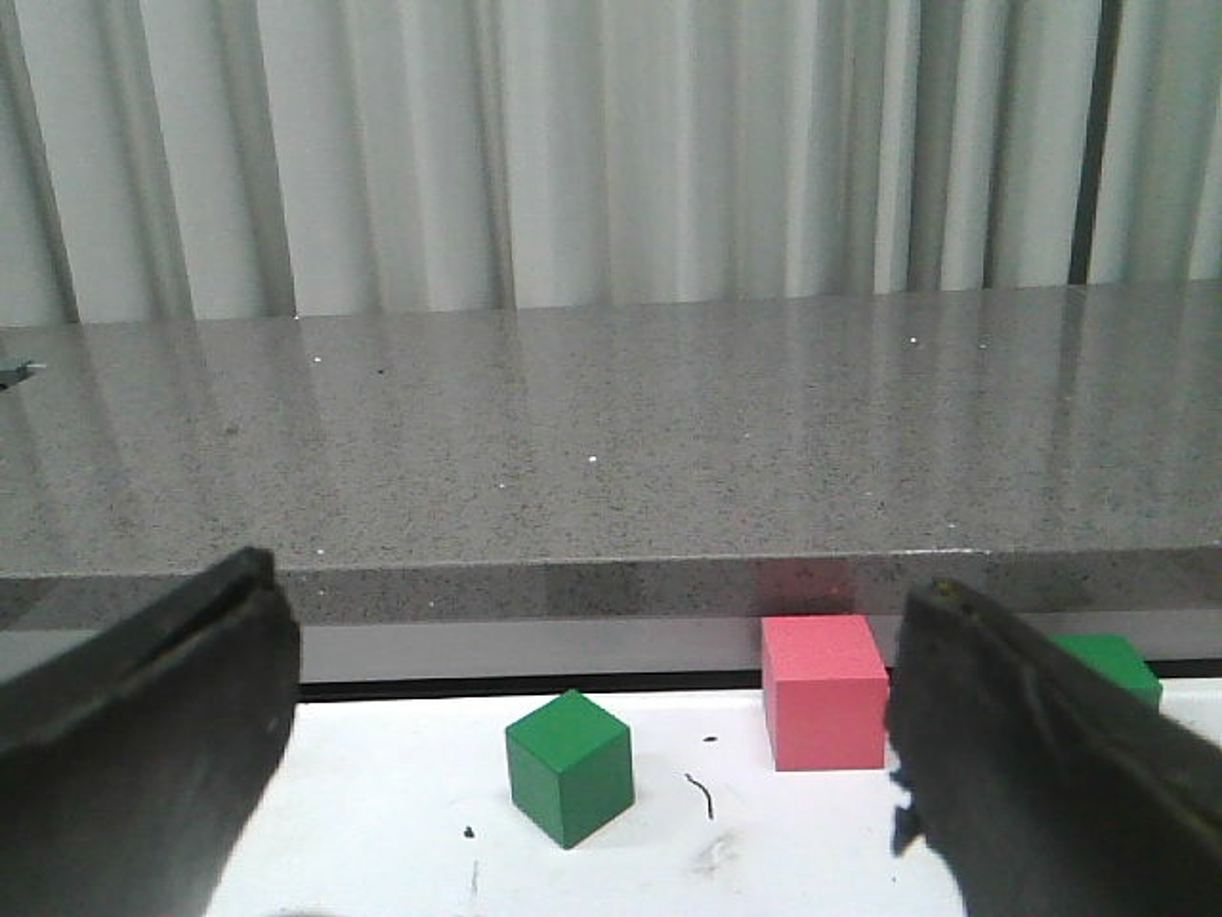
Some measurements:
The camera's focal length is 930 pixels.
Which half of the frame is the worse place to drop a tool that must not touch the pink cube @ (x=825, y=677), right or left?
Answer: right
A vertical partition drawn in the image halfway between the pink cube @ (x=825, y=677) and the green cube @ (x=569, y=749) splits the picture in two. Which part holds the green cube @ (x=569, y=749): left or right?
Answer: left
